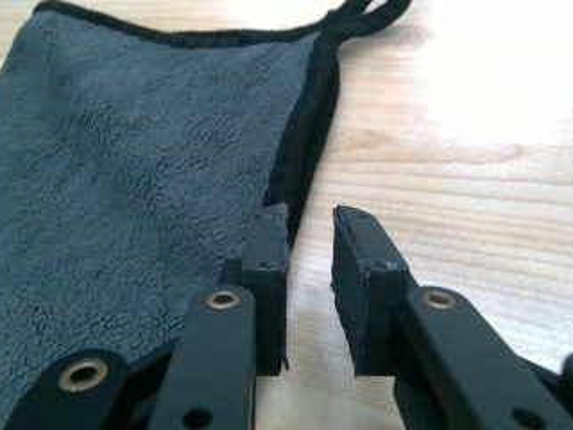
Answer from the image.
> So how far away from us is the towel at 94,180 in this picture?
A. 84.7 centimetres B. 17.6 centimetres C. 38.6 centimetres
B
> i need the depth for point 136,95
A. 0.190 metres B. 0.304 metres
A
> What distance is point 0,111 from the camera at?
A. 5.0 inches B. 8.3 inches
B
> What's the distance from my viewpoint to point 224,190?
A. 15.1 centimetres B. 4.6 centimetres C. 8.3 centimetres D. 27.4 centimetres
A
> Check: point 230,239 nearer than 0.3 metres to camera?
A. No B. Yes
B
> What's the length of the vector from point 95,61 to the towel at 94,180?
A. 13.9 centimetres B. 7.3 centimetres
B
